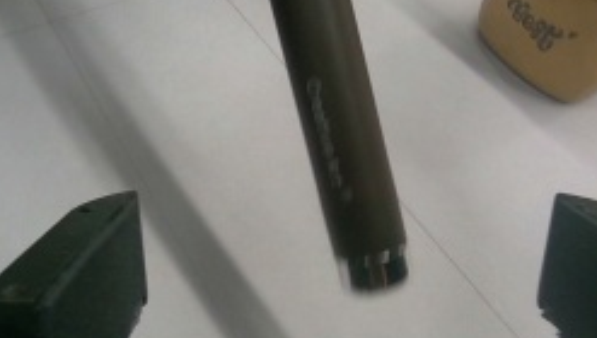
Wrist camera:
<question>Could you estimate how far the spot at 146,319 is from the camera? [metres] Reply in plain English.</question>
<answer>Looking through the camera, the spot at 146,319 is about 0.193 metres away.</answer>
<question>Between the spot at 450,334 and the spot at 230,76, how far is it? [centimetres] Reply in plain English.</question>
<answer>Straight-line distance, the spot at 230,76 to the spot at 450,334: 16.0 centimetres.</answer>
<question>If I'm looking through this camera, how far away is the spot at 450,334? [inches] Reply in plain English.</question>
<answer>The spot at 450,334 lies at roughly 7.9 inches from the camera.</answer>
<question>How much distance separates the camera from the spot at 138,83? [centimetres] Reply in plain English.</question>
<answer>The camera is separated from the spot at 138,83 by 26.1 centimetres.</answer>
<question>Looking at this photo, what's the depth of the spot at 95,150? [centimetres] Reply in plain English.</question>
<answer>The estimated depth of the spot at 95,150 from the camera is 23.5 centimetres.</answer>
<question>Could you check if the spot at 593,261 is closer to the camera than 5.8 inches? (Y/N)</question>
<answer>Y</answer>
